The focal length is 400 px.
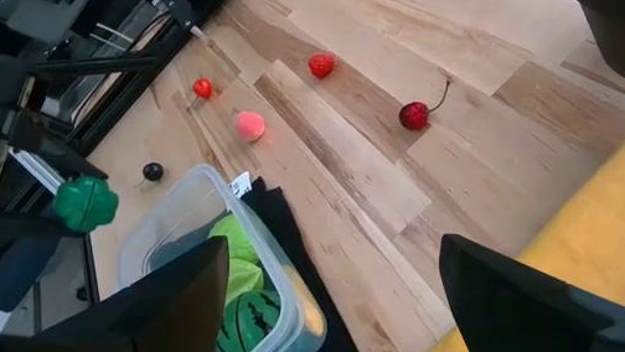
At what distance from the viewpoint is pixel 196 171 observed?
1.071ft

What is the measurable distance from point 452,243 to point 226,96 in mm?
452

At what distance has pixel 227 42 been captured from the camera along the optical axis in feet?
1.862

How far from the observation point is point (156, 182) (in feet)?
1.687

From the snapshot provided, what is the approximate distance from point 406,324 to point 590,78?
8.22 inches

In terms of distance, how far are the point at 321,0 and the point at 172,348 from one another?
19.03 inches

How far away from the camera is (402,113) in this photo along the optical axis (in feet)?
1.087

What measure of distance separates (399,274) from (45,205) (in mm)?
658

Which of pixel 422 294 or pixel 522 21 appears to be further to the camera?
pixel 522 21

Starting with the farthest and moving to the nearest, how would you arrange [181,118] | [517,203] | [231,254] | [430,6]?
1. [181,118]
2. [430,6]
3. [231,254]
4. [517,203]

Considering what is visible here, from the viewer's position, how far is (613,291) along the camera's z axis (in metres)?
0.214

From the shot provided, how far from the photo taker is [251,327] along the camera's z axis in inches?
10.32

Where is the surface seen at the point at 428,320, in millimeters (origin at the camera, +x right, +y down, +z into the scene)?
(77, 96, 267)

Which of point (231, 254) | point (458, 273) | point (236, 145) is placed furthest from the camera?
point (236, 145)

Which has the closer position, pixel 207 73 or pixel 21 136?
pixel 21 136

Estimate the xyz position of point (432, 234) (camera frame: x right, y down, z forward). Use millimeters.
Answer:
(86, 42, 290)

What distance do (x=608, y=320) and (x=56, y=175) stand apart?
700 mm

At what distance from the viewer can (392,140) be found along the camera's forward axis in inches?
13.52

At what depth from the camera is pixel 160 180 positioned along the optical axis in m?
0.512

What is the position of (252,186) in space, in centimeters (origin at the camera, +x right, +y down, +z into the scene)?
(-6.1, 1.1, 40.9)

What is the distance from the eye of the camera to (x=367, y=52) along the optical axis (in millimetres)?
405

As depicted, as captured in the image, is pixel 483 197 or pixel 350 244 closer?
pixel 483 197

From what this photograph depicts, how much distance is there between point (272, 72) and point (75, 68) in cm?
32.0
